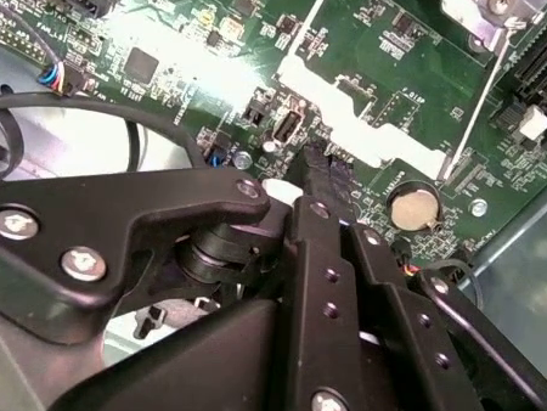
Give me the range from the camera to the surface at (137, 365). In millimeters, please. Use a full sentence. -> The depth of the surface at (137, 365) is 64 millimeters.
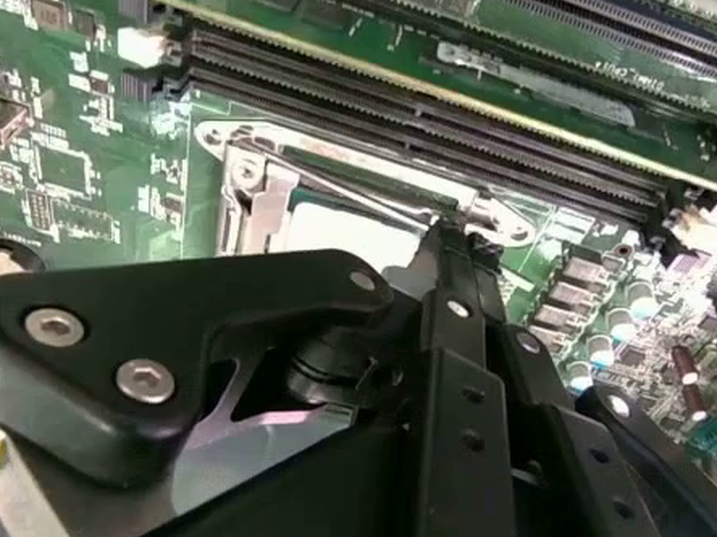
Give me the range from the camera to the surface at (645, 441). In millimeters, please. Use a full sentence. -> The depth of the surface at (645, 441) is 106 millimeters.
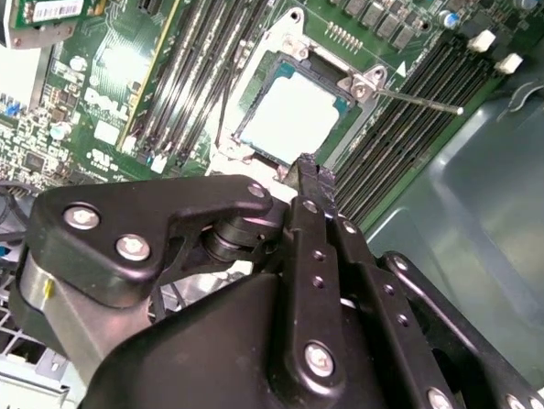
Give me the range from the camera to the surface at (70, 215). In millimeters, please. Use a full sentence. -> The depth of the surface at (70, 215) is 69 millimeters.
